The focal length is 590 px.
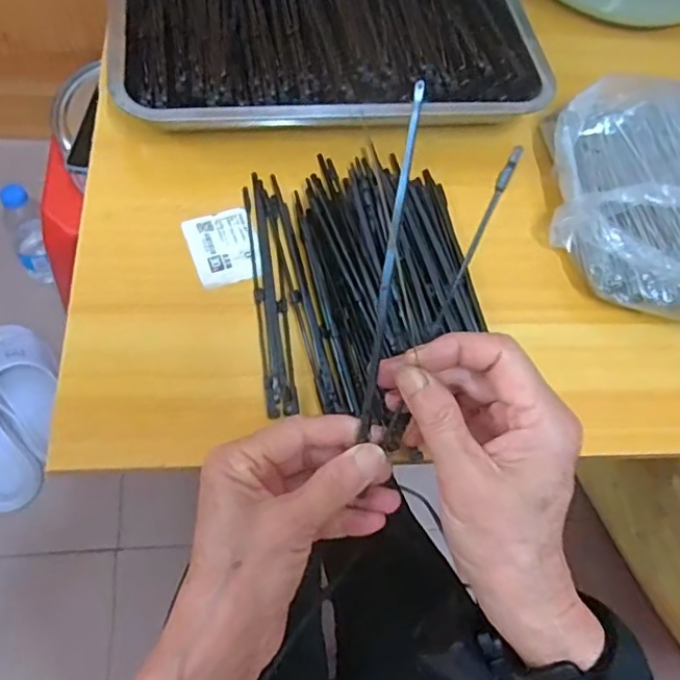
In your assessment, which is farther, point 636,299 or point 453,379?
point 636,299

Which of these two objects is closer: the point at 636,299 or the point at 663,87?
the point at 636,299

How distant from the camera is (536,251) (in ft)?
1.491

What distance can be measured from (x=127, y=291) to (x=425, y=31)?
1.083 feet

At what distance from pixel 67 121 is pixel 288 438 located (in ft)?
1.726

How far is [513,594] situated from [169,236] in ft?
1.012

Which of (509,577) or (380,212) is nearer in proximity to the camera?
(509,577)

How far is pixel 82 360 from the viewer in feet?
1.212

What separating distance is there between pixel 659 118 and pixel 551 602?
1.321ft

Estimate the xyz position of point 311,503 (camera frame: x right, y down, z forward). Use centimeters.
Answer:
(-1.3, 7.1, 26.0)

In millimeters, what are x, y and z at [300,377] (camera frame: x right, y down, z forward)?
(-26, 24, 384)

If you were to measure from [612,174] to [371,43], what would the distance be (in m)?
0.221

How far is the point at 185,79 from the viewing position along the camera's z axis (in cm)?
43.2

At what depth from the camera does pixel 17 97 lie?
0.911 metres

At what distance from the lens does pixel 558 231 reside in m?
0.452

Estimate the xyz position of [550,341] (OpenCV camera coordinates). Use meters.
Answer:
(0.146, 0.000, 0.419)

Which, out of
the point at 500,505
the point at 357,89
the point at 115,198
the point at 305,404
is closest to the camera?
the point at 500,505

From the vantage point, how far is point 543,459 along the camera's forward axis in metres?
0.247

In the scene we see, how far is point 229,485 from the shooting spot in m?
0.262

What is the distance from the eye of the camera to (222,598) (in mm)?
234

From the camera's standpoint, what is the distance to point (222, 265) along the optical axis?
0.410 m

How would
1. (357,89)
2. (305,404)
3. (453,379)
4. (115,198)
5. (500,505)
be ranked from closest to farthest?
1. (500,505)
2. (453,379)
3. (305,404)
4. (115,198)
5. (357,89)

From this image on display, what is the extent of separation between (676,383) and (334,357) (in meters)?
0.248
